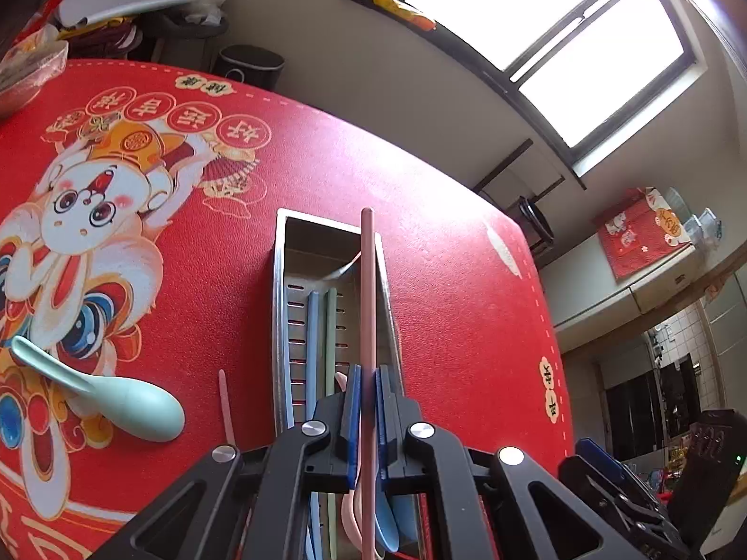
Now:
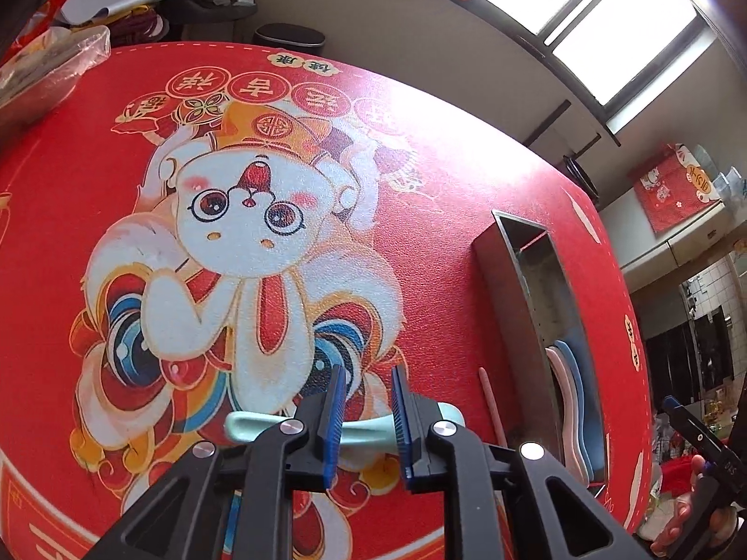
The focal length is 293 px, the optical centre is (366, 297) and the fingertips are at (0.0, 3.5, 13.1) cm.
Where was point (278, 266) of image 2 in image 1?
[82, 249]
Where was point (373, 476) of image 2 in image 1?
[91, 428]
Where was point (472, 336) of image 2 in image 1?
[225, 336]
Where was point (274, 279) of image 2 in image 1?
[76, 258]
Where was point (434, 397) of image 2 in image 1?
[158, 380]
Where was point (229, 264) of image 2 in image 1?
[56, 244]
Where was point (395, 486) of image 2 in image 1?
[106, 446]
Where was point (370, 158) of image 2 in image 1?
[200, 168]
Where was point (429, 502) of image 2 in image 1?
[135, 480]
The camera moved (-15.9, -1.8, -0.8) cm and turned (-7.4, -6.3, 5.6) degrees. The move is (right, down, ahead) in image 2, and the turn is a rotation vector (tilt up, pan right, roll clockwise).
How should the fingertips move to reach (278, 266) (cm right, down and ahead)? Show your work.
Same point in image 1: (82, 249)
Lens distortion: too large to triangulate
Depth by eye ~ 17.4 cm
Right of the camera ~ -5.4 cm
Down from the camera ~ -1.9 cm
From the fingertips = (right, down, depth) - fingertips = (-5.4, -1.9, 17.4) - (0.0, 3.5, 13.1) = (-5.4, -5.4, 4.3) cm
Would the fingertips close on that exact spot? no
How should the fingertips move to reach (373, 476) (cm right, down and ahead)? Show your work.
Same point in image 1: (91, 428)
Lens distortion: too large to triangulate
Depth by eye ~ 14.6 cm
Right of the camera ~ 0.5 cm
Down from the camera ~ 10.3 cm
From the fingertips = (right, down, depth) - fingertips = (0.5, 10.3, 14.6) - (0.0, 3.5, 13.1) = (0.5, 6.8, 1.5) cm
Would the fingertips close on that exact spot? no
